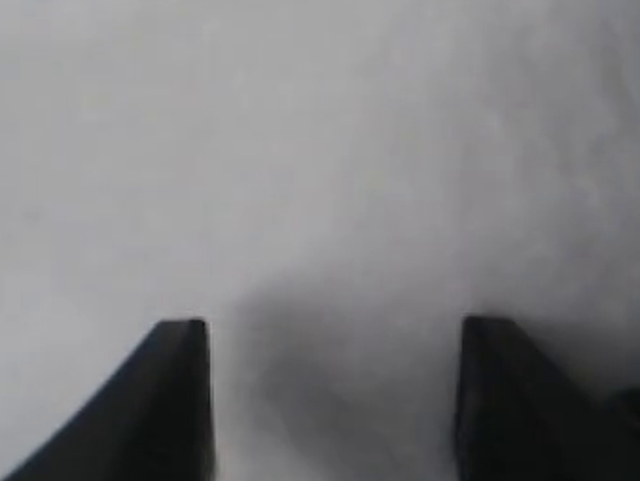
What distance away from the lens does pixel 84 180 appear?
131mm

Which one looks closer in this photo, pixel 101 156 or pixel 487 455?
pixel 487 455

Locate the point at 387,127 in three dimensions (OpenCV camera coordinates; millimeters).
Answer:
(9, -14, 118)

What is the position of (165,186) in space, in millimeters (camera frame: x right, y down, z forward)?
(-21, -7, 128)

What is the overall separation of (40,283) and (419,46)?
6.4 centimetres

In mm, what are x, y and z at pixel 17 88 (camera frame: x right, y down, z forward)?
(-43, -22, 132)

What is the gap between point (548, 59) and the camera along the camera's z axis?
0.111m

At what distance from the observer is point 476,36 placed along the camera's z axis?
0.369 ft

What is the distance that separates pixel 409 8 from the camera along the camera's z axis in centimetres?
11.4

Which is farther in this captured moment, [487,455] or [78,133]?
[78,133]

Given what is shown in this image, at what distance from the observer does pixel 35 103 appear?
0.430 ft

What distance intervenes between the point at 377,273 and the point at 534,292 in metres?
0.020

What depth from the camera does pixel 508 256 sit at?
0.117m

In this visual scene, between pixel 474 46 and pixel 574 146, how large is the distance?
0.017 metres

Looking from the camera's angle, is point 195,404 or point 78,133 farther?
point 78,133

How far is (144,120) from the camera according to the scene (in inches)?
5.00

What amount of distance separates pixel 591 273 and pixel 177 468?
5.3cm

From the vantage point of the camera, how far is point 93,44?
0.127m

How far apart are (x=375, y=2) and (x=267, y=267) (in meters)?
0.038

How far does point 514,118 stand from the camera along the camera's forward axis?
0.371ft
